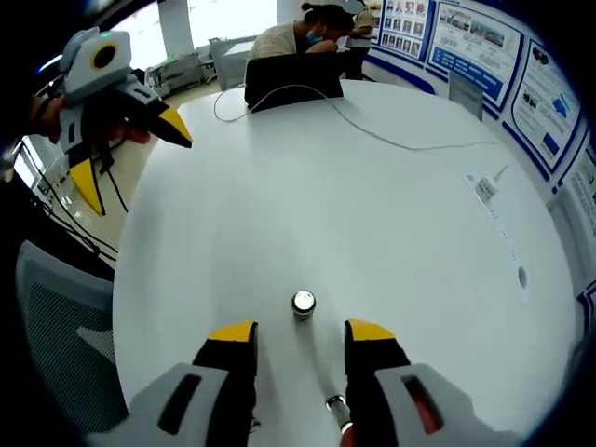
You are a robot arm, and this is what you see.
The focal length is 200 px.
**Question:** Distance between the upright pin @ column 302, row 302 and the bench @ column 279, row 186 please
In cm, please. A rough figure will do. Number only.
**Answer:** 16

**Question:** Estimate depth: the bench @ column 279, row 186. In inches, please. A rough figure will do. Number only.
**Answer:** 9

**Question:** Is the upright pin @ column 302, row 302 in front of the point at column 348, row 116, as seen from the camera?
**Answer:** Yep

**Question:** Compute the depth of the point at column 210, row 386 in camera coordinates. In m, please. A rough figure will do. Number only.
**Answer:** 0.05

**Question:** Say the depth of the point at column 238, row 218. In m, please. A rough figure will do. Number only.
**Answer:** 0.21

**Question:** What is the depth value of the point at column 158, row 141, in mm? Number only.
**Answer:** 308

